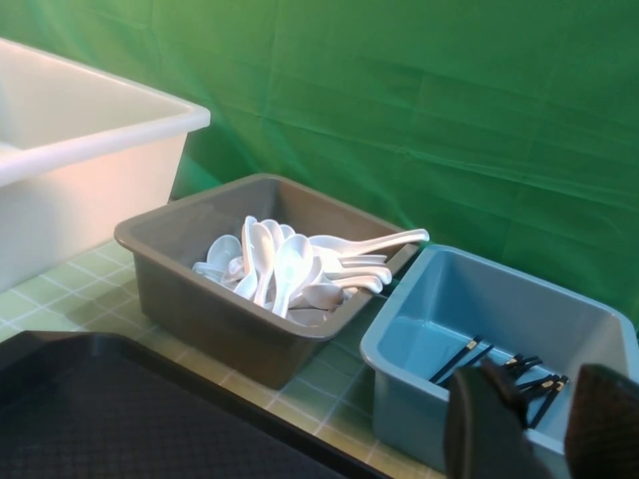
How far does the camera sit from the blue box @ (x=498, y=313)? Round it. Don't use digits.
sixty-eight centimetres

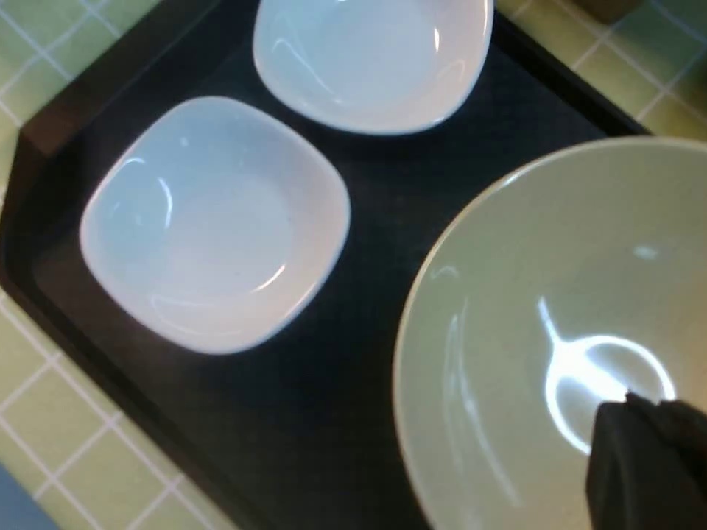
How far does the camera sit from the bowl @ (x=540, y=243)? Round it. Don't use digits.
thirty-two centimetres

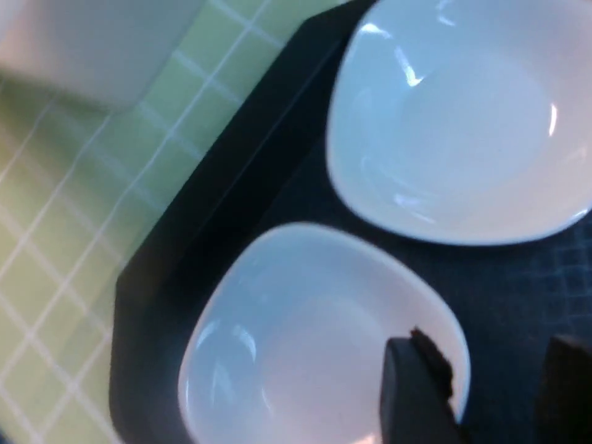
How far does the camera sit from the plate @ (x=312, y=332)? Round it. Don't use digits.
twenty-eight centimetres

